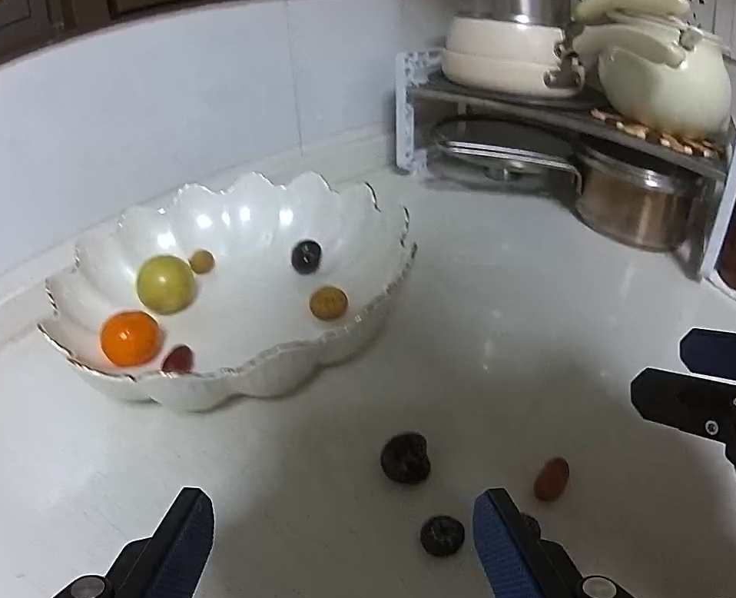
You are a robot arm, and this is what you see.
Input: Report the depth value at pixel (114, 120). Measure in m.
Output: I'd say 0.381 m.
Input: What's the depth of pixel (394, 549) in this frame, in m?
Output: I'd say 0.213 m.
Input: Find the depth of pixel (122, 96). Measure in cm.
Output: That's 37.6 cm.
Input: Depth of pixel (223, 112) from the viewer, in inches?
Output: 18.2 in.
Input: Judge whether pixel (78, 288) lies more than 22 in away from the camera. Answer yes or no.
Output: no
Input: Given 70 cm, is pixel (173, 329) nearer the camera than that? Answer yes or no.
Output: yes
